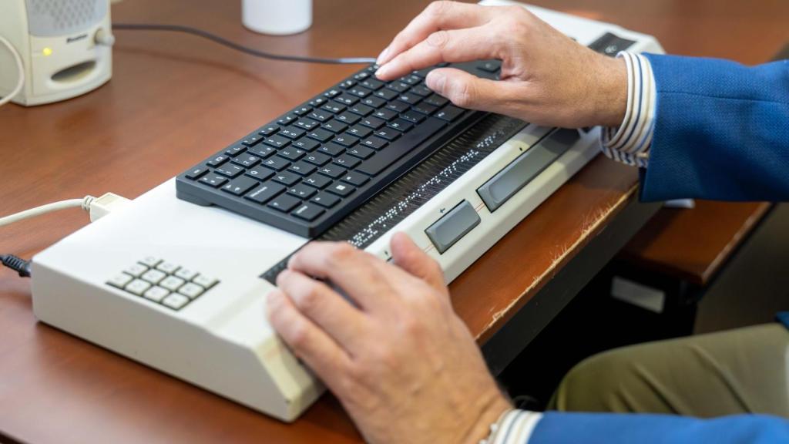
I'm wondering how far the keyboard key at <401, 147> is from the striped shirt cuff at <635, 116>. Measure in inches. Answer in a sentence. The direct distance between the striped shirt cuff at <635, 116> and the keyboard key at <401, 147> works out to 7.8 inches.
